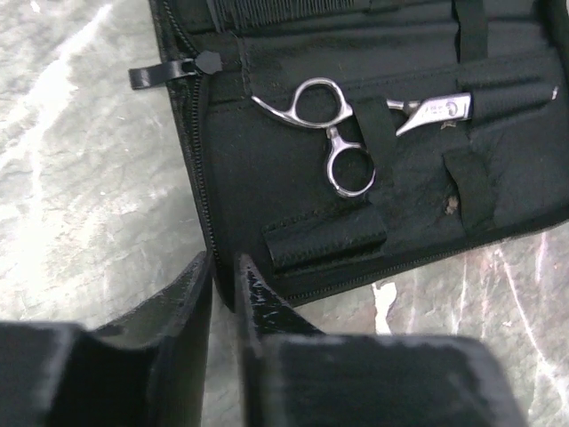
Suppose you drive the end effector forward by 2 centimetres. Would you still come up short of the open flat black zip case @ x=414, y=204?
Yes
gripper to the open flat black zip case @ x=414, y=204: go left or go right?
Right, that's it.
